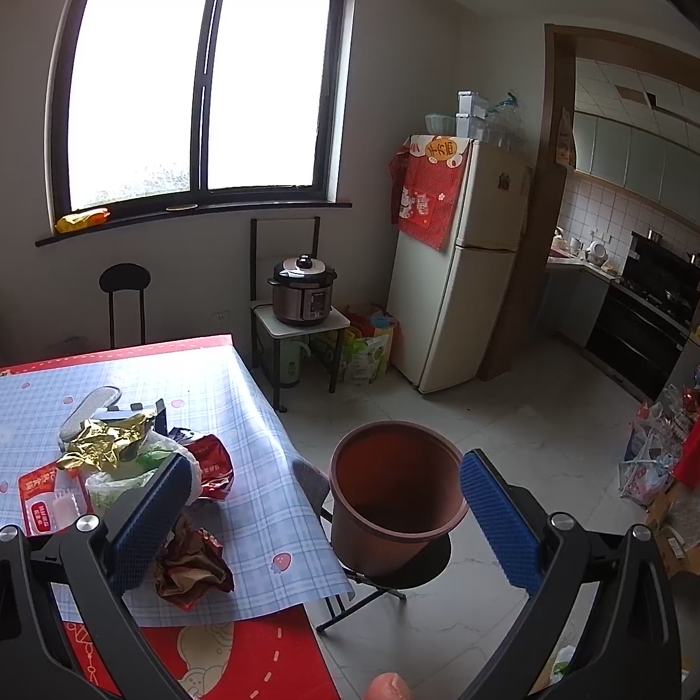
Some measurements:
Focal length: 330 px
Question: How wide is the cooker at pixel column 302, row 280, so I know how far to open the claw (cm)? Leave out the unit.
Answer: 27.6

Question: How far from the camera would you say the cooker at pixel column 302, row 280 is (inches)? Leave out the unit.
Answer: 53.5

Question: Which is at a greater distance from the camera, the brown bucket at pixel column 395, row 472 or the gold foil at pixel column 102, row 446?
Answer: brown bucket

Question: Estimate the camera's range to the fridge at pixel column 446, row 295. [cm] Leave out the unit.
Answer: 150.0

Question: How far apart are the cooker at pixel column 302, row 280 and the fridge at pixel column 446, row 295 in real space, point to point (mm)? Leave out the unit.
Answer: 692

